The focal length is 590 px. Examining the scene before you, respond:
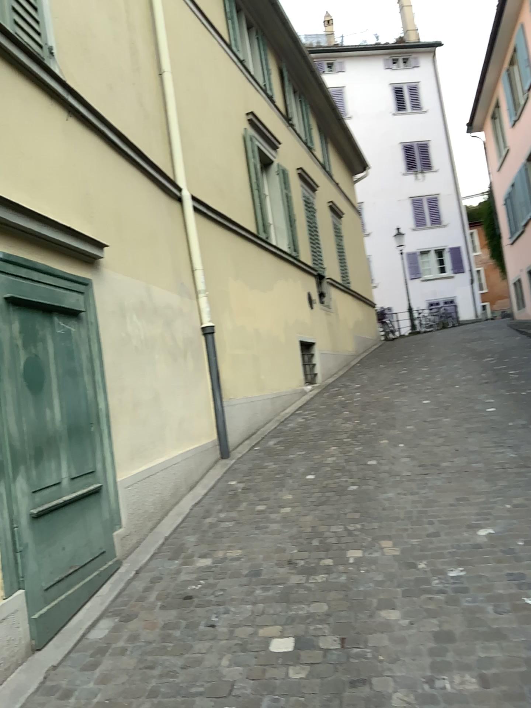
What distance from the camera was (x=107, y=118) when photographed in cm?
481

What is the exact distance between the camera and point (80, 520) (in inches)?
132

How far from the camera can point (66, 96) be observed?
3963 millimetres

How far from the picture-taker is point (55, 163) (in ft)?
12.1

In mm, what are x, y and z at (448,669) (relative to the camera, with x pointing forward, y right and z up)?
(2305, 706, -1235)

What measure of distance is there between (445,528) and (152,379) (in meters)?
2.46

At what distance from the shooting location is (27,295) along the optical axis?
317cm

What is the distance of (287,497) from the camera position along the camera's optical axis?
4.63 m

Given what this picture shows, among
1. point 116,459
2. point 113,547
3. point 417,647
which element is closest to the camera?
point 417,647

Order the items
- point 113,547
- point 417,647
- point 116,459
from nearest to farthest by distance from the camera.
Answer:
point 417,647 → point 113,547 → point 116,459

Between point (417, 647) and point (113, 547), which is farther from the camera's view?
point (113, 547)

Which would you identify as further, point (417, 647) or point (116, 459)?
point (116, 459)

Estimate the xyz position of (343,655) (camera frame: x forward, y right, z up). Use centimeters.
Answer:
(249, 32, -128)

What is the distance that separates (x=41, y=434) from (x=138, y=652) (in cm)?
118

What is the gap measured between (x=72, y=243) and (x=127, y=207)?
119 cm

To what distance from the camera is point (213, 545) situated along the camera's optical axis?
3.87 m

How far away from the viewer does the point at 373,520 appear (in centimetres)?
394

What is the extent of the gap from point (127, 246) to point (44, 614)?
275cm

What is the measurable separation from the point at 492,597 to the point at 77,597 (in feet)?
6.93

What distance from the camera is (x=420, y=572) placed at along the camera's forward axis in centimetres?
311

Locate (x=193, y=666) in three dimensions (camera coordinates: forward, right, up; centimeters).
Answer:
(256, -32, -136)

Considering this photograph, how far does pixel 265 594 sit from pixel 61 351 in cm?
176
